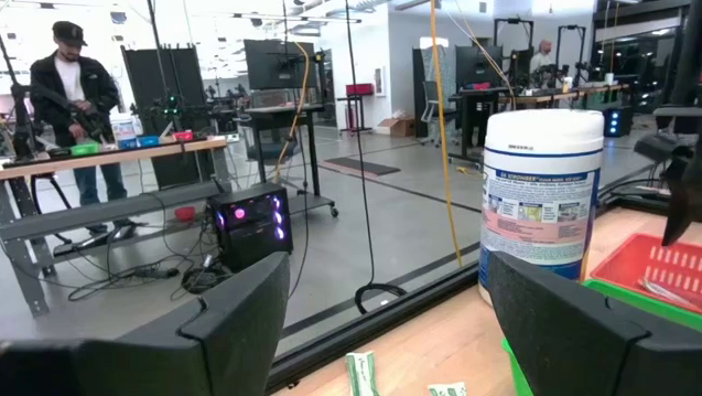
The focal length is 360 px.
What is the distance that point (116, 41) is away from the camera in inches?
149.91

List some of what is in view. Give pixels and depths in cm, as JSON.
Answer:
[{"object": "white tub", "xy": [544, 209], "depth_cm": 31.5}]

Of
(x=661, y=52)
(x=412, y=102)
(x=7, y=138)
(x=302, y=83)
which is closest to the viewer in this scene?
(x=7, y=138)

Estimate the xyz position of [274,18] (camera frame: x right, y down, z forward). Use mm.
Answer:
(-927, -2192, 4354)

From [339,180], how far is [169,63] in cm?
181.2

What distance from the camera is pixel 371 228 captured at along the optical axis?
236.4 centimetres

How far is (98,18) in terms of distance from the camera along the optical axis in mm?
3710

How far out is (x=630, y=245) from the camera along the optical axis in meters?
0.40

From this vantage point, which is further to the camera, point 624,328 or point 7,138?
point 7,138

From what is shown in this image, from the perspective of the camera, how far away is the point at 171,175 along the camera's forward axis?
2.21 m

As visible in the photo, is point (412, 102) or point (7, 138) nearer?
point (7, 138)

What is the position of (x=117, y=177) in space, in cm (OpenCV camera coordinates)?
(-160.6, -14.4, 244.5)

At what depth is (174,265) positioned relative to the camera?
6.886 feet

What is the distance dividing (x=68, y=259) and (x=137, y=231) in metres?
0.43

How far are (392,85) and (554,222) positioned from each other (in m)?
5.18

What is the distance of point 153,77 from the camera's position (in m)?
2.26

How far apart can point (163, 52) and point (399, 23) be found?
3.71 metres

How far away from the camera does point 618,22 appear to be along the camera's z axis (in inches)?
166.47
